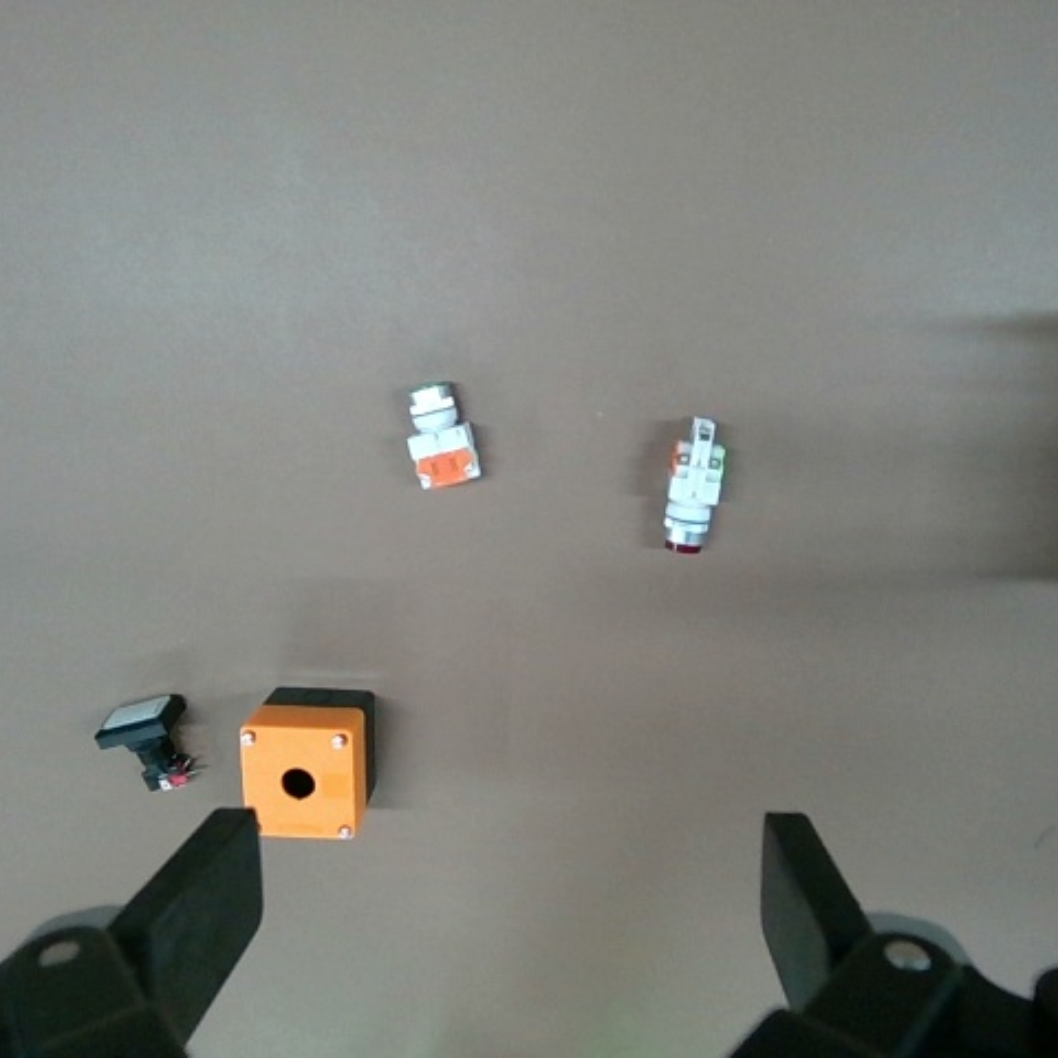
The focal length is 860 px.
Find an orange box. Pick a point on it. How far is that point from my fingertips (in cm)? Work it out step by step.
Where the fingertips would meet: at (511, 861), depth ≈ 16.4 cm
Orange box: at (309, 765), depth ≈ 53.8 cm
Ahead = object depth − fingertip depth = 53.8 − 16.4 = 37.4 cm
Right of the fingertips ≈ -15.1 cm
Down from the fingertips ≈ 8.1 cm
Distance = √(ahead² + right² + down²) = √(37.4² + (-15.1)² + 8.1²) = 41.1 cm
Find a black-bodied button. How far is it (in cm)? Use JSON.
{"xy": [144, 737], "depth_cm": 56.6}
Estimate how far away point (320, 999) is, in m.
0.65
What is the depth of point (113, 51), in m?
0.50
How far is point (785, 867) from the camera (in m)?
0.13
